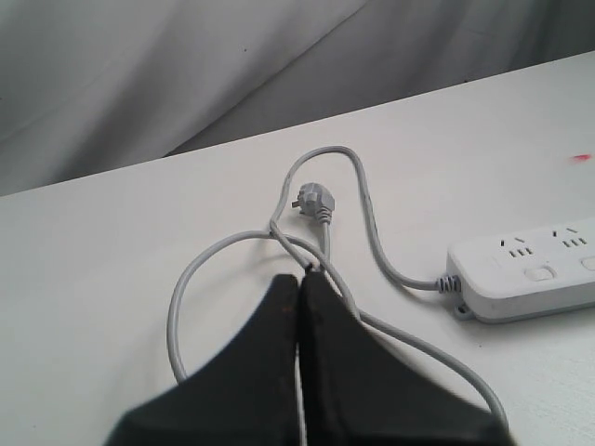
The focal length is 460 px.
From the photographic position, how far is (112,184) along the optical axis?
25.19 inches

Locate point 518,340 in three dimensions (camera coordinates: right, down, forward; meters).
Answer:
(0.152, 0.094, 0.315)

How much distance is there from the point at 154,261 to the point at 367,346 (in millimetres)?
416

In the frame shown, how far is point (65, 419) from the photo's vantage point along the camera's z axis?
321 mm

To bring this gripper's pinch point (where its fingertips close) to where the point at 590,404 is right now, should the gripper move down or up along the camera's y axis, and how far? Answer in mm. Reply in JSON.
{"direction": "down", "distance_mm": 87}

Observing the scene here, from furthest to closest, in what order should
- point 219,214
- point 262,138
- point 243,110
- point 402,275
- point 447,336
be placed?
1. point 243,110
2. point 262,138
3. point 219,214
4. point 402,275
5. point 447,336

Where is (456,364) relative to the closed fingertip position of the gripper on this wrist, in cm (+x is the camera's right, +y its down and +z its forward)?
(10.1, 7.2, 17.7)

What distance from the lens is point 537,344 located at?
1.017 feet

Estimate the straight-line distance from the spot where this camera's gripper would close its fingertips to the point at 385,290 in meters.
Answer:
0.266

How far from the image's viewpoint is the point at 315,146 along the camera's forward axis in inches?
25.37

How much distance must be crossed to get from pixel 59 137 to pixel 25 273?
50.2 centimetres

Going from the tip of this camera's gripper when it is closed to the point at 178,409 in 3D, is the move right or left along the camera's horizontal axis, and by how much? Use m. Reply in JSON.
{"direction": "left", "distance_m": 0.017}

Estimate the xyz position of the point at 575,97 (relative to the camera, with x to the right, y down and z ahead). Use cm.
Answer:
(39.8, -15.0, 66.0)

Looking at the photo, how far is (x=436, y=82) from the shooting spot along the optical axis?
115.2cm

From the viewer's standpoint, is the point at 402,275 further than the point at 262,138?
No

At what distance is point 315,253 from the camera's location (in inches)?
16.24

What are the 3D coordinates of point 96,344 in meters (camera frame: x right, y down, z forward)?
(-0.163, 0.116, 0.377)

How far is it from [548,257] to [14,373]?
0.418 meters

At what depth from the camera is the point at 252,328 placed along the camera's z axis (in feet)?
0.288

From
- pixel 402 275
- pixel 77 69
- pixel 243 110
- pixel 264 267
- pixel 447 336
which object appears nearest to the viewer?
pixel 447 336

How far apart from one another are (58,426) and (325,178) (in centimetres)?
35.8

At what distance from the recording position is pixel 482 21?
109.5 centimetres

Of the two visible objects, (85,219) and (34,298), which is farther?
(85,219)

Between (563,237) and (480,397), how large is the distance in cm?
14.8

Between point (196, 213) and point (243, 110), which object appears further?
point (243, 110)

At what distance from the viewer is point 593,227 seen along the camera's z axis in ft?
1.169

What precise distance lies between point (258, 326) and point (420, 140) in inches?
21.98
